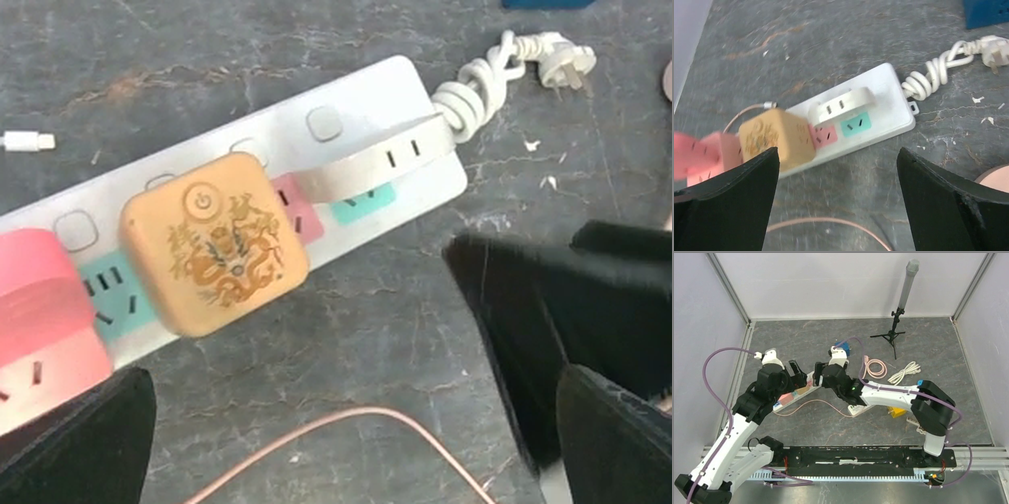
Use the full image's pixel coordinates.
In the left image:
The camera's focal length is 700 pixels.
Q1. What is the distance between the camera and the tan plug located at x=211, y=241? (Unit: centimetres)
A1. I'd say 25.9 cm.

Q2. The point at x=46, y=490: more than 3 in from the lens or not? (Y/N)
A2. Y

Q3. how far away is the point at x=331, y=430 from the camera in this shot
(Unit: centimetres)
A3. Estimated at 35.4 cm.

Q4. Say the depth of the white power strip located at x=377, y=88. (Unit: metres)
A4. It's roughly 0.355 m from the lens.

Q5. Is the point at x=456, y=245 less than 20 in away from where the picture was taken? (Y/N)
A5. Y

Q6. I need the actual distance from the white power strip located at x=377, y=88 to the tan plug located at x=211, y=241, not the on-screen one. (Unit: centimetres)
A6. Roughly 14.1 cm in a straight line.

